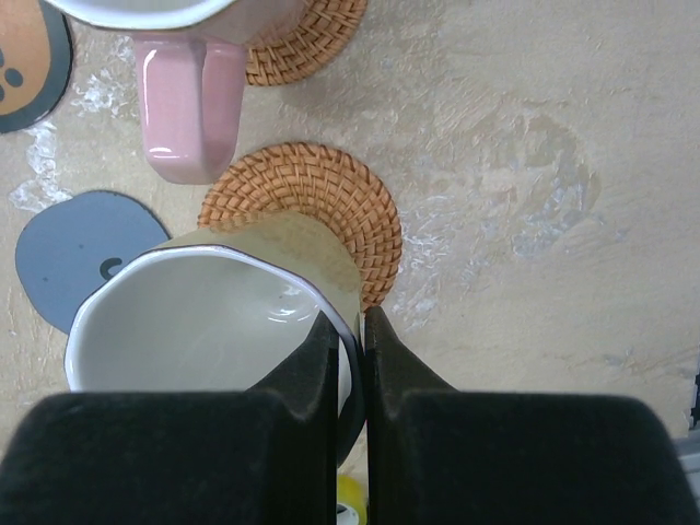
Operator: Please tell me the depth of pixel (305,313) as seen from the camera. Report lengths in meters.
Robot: 0.192 m
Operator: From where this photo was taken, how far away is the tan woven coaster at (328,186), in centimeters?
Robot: 21.5 cm
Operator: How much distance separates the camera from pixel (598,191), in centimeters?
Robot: 23.0 cm
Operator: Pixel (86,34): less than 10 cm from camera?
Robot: no
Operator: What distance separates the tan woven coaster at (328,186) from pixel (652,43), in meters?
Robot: 0.170 m
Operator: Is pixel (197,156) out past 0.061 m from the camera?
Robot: yes
